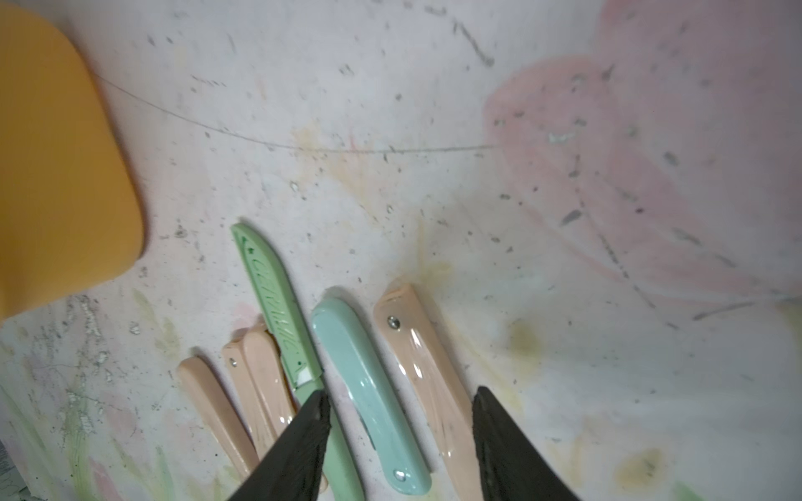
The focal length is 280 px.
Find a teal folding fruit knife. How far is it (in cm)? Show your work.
Position in the image: (338, 329)
Endpoints: (355, 406), (392, 388)
Apparent span = √((392 − 355)² + (406 − 388)²) = 41 px
Actual span ≈ 2.0 cm
Distance from the camera = focal length × actual span ÷ apparent span = 280 × 2.0 ÷ 41 = 13.7 cm
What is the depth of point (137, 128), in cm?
15.8
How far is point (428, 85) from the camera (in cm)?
9.9
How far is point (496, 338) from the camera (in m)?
0.112
